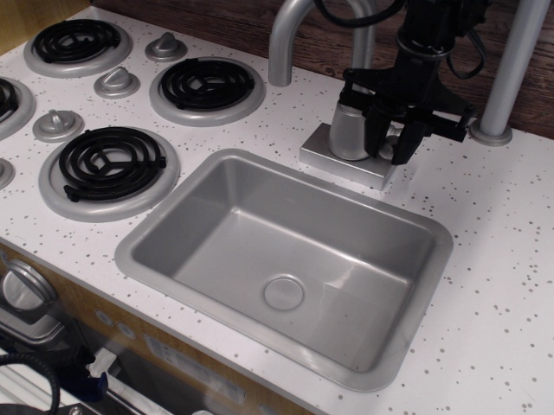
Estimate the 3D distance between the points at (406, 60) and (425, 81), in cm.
2.0
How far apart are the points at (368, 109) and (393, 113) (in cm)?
2.0
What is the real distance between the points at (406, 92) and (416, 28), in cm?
4.9
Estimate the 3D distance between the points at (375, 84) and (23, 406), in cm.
30.7
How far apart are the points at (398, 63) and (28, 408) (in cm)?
30.8
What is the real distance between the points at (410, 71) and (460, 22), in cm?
4.8
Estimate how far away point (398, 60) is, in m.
0.37
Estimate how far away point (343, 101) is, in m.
0.42
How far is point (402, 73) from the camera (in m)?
0.37
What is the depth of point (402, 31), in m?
0.36
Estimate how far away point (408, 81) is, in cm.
37.5
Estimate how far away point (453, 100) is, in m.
0.39
